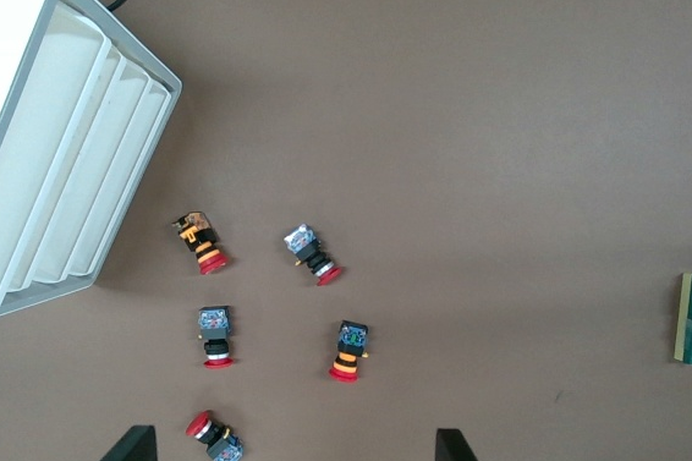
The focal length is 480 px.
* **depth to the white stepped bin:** 0.393 m
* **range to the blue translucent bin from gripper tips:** not found
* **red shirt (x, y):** not in the image
